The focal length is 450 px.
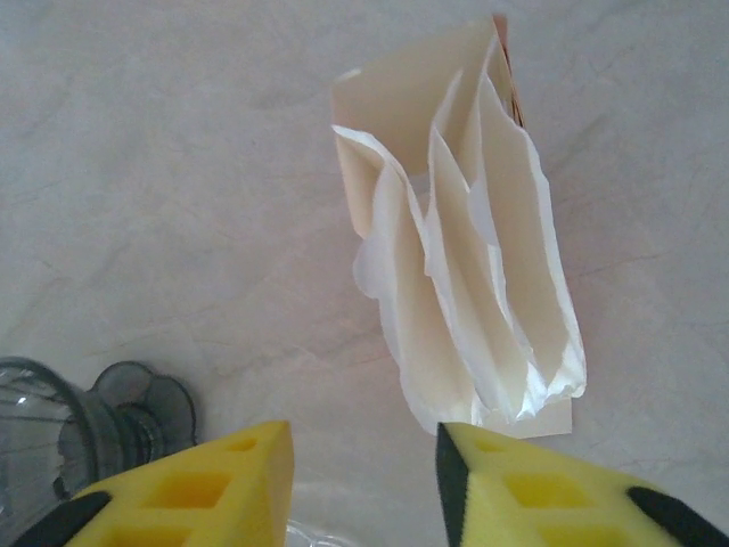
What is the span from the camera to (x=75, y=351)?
287 mm

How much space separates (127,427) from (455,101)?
213mm

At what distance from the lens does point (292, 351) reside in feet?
0.798

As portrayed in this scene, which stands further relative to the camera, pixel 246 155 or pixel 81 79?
pixel 81 79

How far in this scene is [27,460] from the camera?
0.747ft

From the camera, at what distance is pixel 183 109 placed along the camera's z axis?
11.36 inches

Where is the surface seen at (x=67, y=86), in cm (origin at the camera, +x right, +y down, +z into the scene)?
(-21.2, -13.8, 32.3)

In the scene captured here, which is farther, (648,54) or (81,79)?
(81,79)

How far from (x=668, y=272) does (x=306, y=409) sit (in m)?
0.184

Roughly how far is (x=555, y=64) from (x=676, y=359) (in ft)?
0.496

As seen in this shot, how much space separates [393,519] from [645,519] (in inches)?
7.21

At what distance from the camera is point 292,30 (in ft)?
0.895

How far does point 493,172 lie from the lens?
0.127 metres

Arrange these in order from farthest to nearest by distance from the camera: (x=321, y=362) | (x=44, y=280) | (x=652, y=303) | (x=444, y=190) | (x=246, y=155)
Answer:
(x=44, y=280), (x=246, y=155), (x=321, y=362), (x=652, y=303), (x=444, y=190)

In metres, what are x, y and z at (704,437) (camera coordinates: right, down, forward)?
(0.144, 0.067, 0.185)

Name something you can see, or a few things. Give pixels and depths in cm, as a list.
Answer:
- table [171, 171]: 28.4 cm
- coffee filter [478, 308]: 13.5 cm

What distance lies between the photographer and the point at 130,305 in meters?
0.279

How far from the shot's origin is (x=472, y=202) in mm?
122
